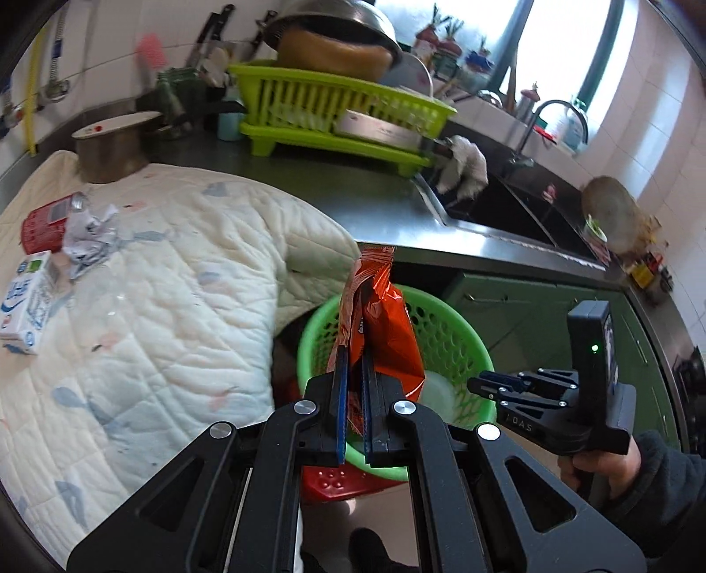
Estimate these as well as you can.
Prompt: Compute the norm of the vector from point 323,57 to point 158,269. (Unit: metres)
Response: 0.390 metres.

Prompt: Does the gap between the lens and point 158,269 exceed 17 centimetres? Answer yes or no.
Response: Yes.

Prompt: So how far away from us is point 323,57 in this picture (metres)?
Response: 0.320 metres.

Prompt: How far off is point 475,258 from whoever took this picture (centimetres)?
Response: 41.9 centimetres.

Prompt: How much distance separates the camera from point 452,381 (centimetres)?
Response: 40.1 centimetres.

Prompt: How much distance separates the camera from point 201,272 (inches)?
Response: 9.5 inches.

